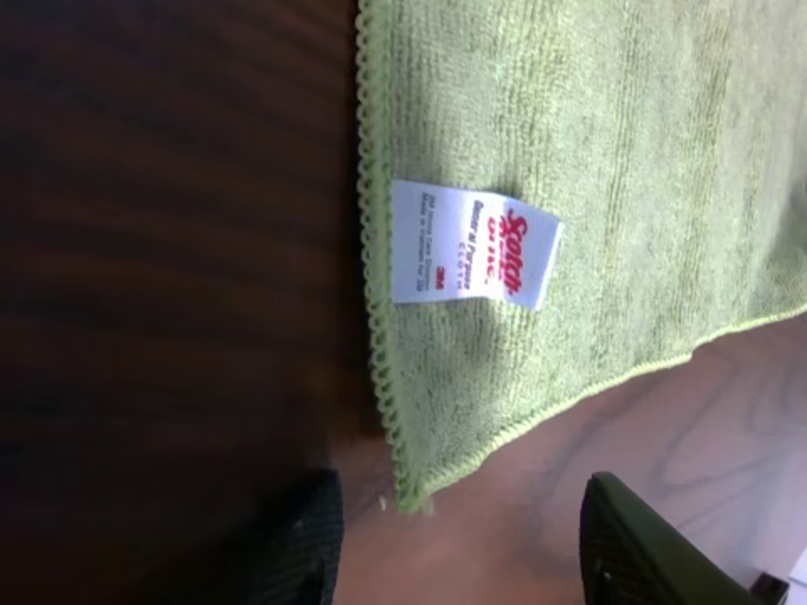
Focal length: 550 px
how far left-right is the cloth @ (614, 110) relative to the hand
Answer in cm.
Right by 4.2 cm
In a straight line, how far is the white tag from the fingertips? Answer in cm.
Approx. 4.8 cm
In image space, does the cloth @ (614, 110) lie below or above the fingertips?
Above
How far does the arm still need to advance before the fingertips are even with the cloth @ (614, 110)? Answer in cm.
Approx. 8.0 cm
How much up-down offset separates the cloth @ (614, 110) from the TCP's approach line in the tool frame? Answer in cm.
Up by 5.5 cm
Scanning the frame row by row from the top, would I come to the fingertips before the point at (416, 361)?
No
